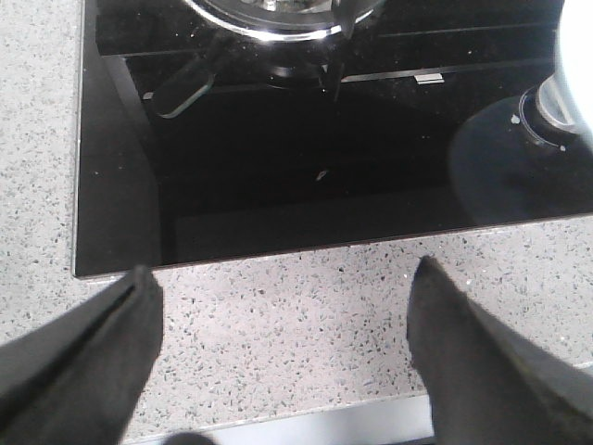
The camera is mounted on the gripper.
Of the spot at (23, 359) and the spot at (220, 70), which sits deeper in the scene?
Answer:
spot at (220, 70)
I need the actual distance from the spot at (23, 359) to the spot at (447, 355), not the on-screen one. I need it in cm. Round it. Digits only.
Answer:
8
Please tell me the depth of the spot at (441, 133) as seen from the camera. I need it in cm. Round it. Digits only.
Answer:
30
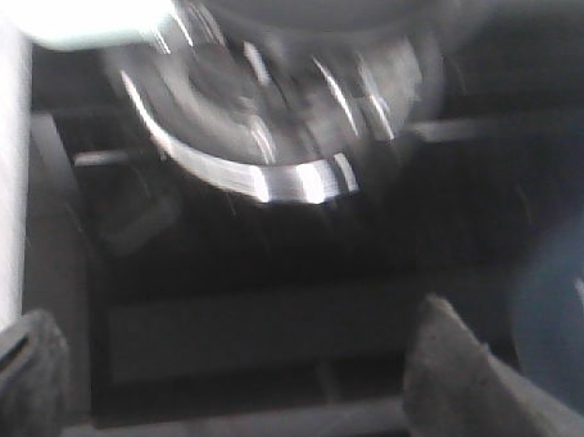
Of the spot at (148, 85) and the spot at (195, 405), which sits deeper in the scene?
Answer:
spot at (148, 85)
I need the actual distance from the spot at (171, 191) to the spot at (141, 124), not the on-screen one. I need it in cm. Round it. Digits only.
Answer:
5
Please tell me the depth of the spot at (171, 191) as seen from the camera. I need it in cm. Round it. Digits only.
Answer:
34
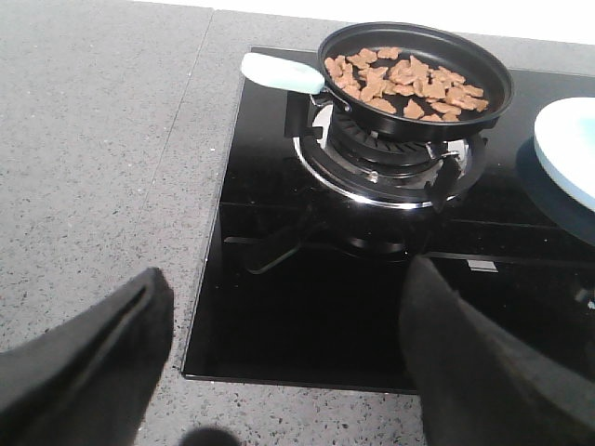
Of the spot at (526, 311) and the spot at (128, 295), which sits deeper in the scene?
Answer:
spot at (526, 311)
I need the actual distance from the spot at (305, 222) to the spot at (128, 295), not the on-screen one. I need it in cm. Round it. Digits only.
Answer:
28
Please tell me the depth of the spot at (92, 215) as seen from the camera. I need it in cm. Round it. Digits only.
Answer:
37
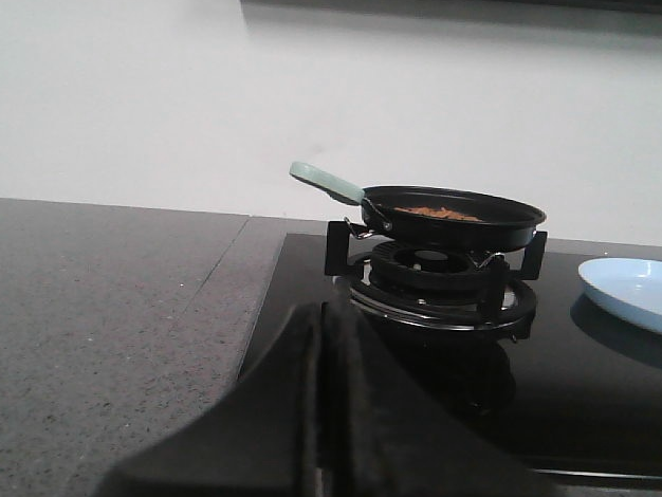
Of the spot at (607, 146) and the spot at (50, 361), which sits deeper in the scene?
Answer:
spot at (607, 146)
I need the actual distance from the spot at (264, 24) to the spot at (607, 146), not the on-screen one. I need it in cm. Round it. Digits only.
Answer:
50
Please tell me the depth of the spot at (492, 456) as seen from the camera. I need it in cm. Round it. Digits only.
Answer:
6
